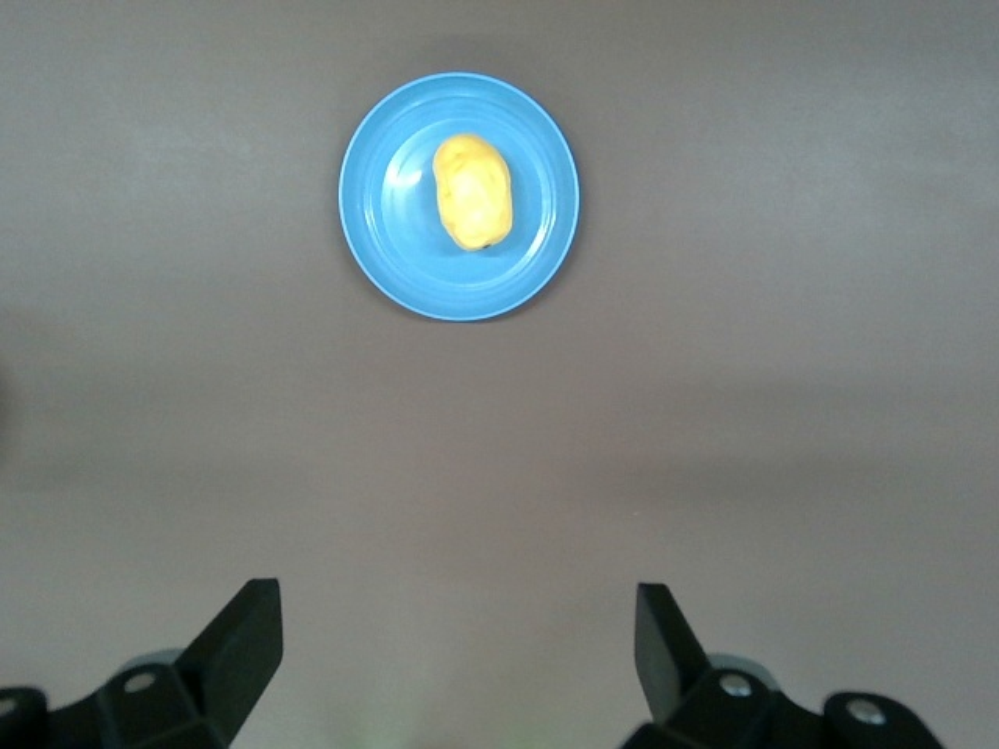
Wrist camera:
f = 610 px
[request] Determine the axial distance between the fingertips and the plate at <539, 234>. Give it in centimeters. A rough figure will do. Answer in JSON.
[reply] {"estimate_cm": 37}
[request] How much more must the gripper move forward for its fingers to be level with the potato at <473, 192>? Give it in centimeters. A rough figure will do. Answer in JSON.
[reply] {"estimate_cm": 33}
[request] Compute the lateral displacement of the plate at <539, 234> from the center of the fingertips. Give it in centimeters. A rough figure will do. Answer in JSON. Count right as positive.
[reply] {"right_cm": 4}
